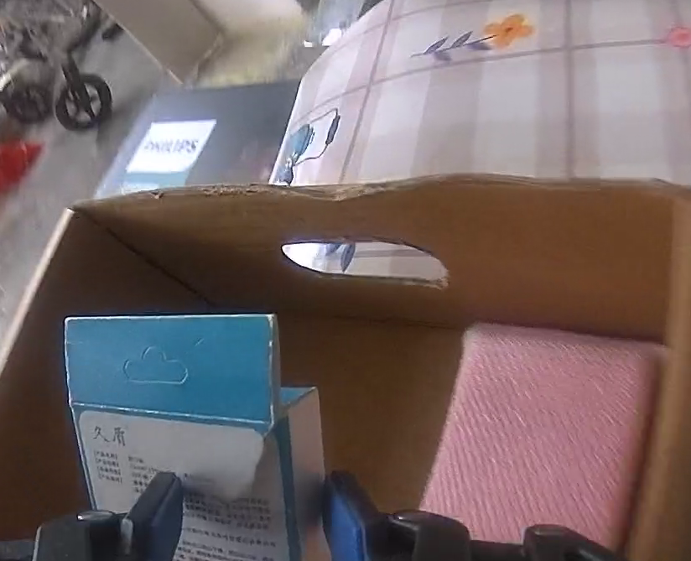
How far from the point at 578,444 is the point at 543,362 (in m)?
0.041

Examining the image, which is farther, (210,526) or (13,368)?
(13,368)

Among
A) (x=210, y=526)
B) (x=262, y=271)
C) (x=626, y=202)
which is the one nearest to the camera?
(x=210, y=526)

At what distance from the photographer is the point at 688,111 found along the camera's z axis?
1.088ft

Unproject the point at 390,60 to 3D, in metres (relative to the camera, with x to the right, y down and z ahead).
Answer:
(0.039, -0.172, 0.476)

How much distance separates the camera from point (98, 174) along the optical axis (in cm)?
152.5

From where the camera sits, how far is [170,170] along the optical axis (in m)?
0.606

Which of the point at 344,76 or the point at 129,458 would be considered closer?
the point at 129,458

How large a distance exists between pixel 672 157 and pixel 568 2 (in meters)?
0.165

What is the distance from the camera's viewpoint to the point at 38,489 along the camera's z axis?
258 mm

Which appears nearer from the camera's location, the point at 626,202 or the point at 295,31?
the point at 626,202

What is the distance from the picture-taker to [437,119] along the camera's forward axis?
1.377 feet

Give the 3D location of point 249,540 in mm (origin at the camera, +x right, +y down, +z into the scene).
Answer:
(-19, 53, 120)

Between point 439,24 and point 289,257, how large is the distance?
0.270 meters

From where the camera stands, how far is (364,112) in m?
0.460

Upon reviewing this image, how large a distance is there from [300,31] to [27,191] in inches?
37.36

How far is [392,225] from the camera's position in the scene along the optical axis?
26.0 cm

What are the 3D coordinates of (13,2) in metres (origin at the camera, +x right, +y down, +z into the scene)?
(-0.856, -0.781, 1.419)

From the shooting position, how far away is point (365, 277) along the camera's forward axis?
0.995 ft

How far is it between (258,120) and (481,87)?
24.5 centimetres

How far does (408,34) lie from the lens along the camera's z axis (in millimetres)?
481

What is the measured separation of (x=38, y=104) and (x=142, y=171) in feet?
4.638

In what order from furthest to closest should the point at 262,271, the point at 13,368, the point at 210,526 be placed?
the point at 262,271
the point at 13,368
the point at 210,526
